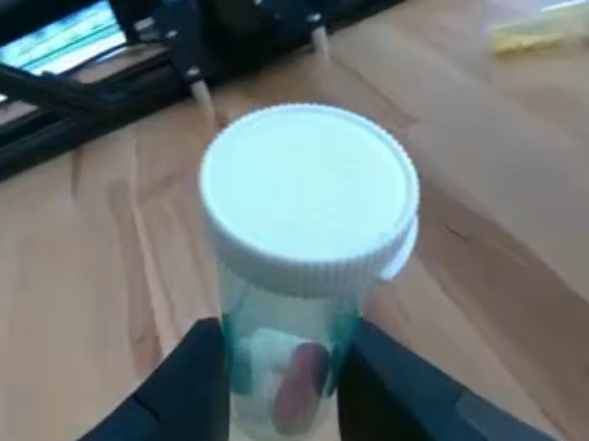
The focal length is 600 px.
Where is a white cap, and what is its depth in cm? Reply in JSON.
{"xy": [308, 199], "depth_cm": 6.4}
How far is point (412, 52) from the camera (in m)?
0.435
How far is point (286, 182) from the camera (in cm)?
6.6
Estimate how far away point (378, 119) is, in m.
0.387
